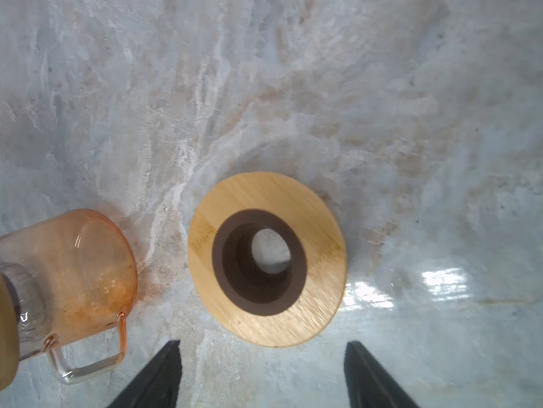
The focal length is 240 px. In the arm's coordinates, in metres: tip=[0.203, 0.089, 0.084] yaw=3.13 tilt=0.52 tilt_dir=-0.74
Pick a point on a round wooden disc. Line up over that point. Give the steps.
Round wooden disc: at (265, 191)
Where the gripper would land: (292, 302)
Offset right in the picture ≈ -0.016 m
Offset up in the picture ≈ 0.057 m
Picture right, in the arm's axes = (cos(yaw), sin(yaw)) = (cos(3.13), sin(3.13)) = (-1.000, 0.012)
Picture up, in the arm's axes = (-sin(yaw), cos(yaw)) = (-0.012, -1.000)
Move = offset right × picture right + offset up × picture up = -0.016 × (-1.000, 0.012) + 0.057 × (-0.012, -1.000) = (0.015, -0.057) m
Goal = tip + move = (0.203, 0.089) + (0.015, -0.057) = (0.218, 0.032) m
Length of the move = √(0.015² + (-0.057)²) = 0.059 m
Lined up already (within 0.02 m)? 0.059 ≥ 0.02, so no
